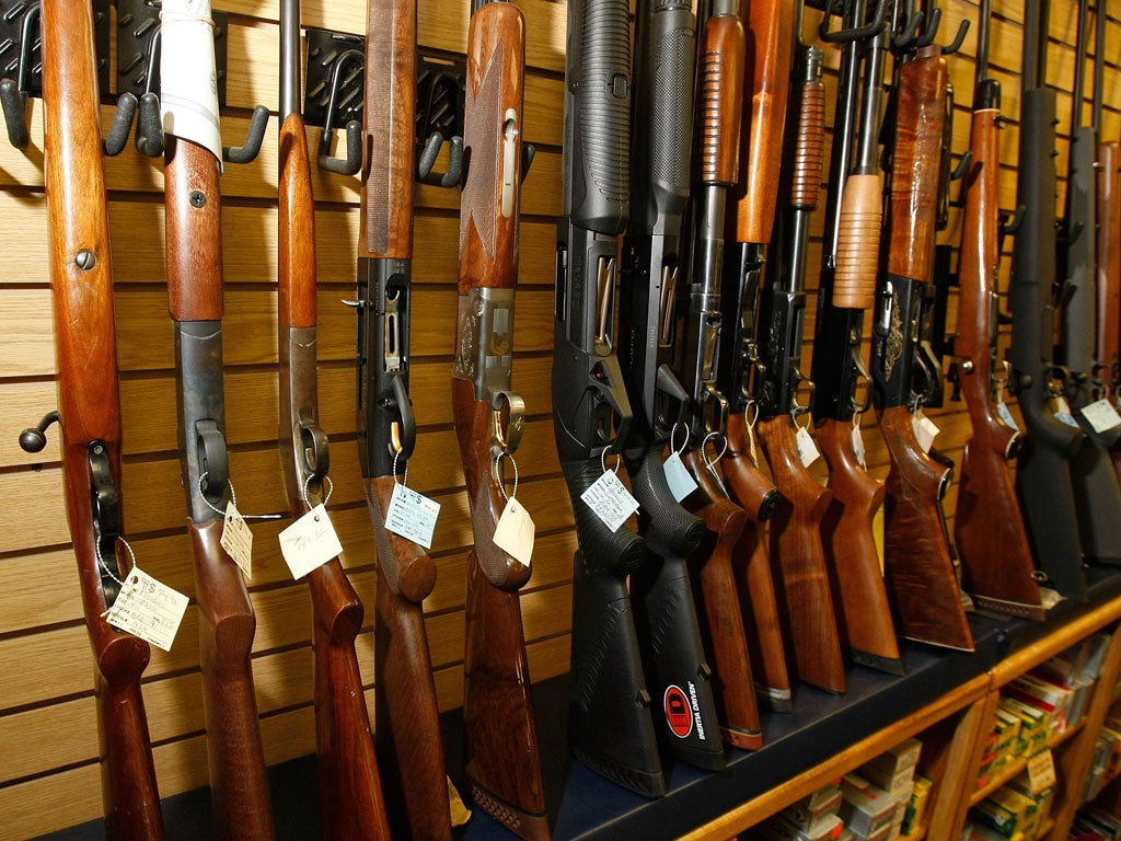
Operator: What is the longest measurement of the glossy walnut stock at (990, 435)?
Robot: 71 centimetres.
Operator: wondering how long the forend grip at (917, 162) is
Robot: 30 centimetres.
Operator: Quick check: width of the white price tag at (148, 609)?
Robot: 5 centimetres.
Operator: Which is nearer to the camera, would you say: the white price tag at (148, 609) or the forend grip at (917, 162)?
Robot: The white price tag.
